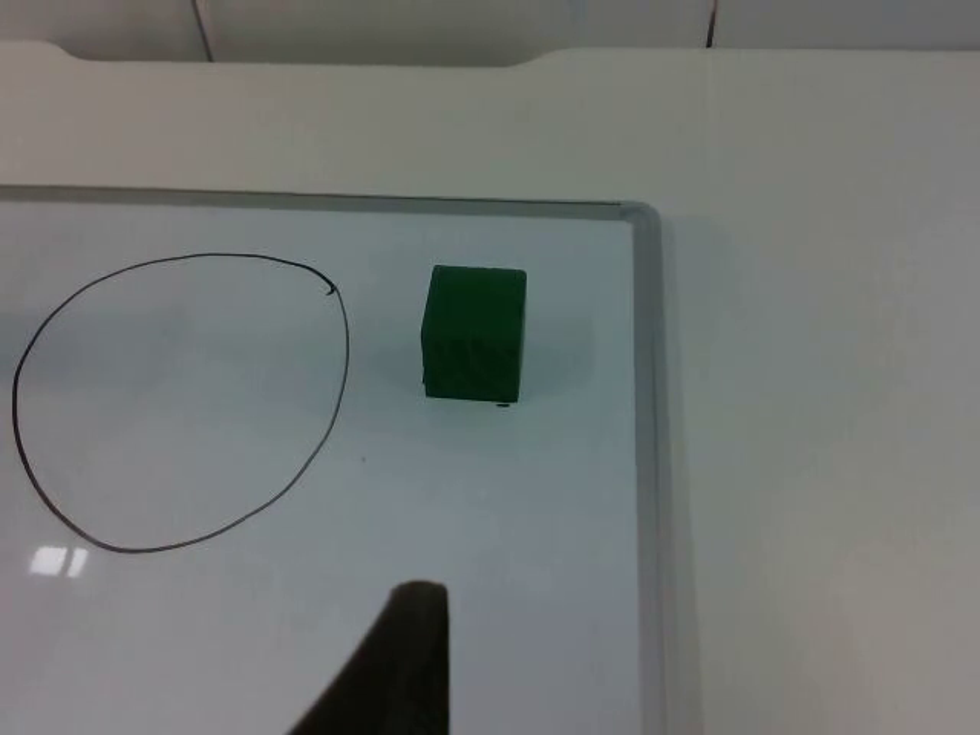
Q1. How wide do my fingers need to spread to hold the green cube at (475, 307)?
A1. 1.9 in

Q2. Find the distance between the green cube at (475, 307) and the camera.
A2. I'd say 18.1 in.

